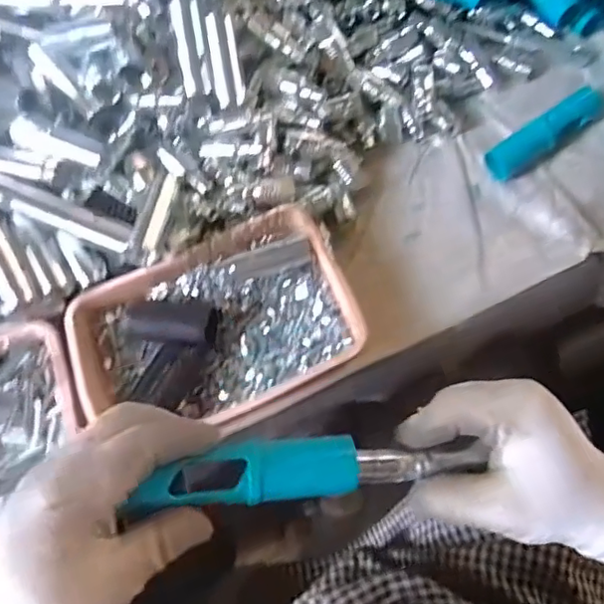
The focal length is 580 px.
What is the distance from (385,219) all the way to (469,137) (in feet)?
0.386

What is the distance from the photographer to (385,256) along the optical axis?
19.43 inches

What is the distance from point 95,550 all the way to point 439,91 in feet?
1.478

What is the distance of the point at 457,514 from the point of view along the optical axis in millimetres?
308

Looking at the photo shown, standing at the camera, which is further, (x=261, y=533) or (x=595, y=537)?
(x=261, y=533)

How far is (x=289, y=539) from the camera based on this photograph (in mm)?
911

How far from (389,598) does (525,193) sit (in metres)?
0.359

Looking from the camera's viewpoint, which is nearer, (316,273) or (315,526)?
(316,273)

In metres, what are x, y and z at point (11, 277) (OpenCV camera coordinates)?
(-0.211, -0.020, 0.445)

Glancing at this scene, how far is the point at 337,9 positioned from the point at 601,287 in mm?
340

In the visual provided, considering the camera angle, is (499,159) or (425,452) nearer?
(425,452)

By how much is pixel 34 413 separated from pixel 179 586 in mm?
295

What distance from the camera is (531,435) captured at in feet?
0.984

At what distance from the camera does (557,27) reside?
1.706 ft

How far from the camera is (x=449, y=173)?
509 millimetres

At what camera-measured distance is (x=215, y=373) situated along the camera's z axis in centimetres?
44.9

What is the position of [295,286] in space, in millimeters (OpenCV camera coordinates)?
(-5, -14, 465)

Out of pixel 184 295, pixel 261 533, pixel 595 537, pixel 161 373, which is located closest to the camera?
pixel 595 537

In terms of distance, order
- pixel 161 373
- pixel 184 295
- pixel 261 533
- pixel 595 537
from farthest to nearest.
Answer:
pixel 261 533
pixel 184 295
pixel 161 373
pixel 595 537

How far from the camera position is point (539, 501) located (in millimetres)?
302

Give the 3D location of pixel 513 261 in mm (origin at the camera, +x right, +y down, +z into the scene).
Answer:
(177, -34, 463)

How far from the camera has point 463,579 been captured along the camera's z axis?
0.496 meters

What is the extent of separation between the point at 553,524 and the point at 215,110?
0.378m
